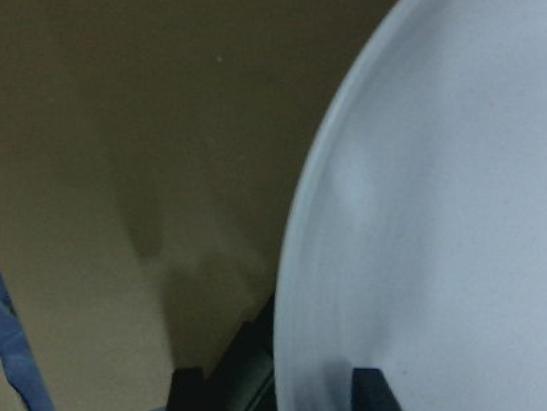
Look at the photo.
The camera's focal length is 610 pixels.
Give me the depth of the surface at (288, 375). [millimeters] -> Roughly 142 mm.
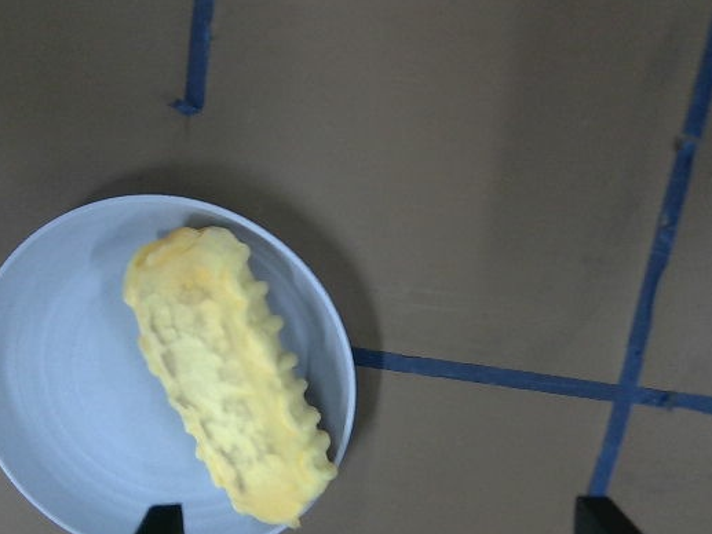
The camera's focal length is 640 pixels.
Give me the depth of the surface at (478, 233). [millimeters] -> Roughly 329 mm.
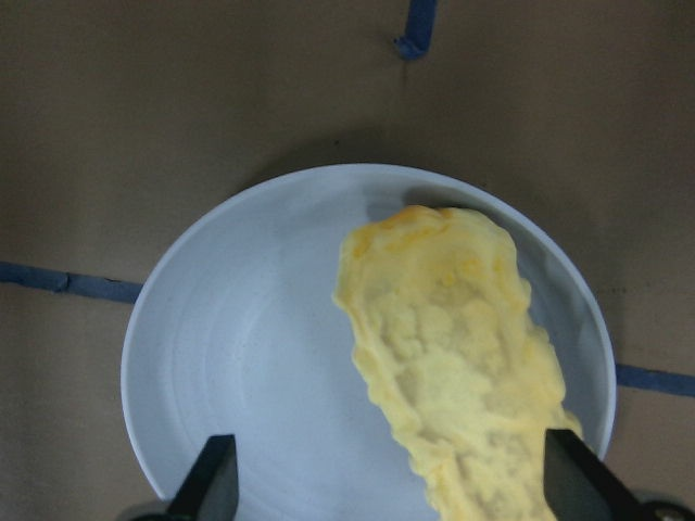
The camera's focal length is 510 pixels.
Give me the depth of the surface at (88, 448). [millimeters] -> Roughly 255 mm.
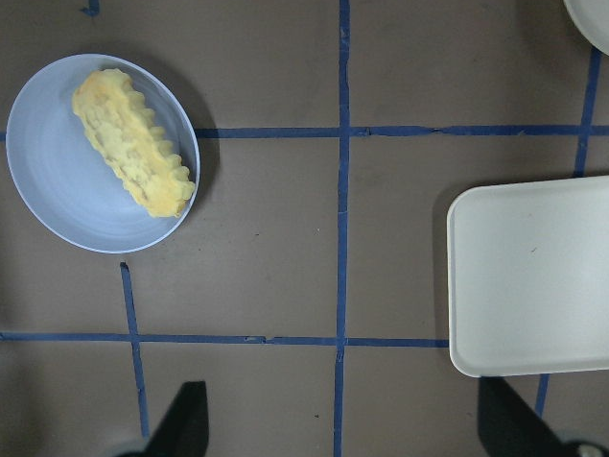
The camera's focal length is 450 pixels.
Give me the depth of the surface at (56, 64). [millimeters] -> Roughly 426 mm.
